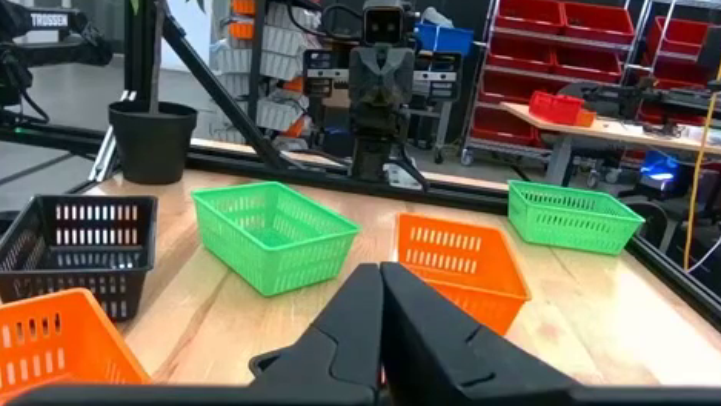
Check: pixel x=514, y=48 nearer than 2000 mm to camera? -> no
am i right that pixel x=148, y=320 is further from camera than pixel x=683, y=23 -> no
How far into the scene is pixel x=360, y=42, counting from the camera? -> Its depth is about 587 mm.
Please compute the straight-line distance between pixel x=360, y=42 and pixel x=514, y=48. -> The distance is about 3605 mm.
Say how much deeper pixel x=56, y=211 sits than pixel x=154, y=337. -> Pixel x=56, y=211 is 87 mm farther back.
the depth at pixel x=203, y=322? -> I'd say 392 mm.
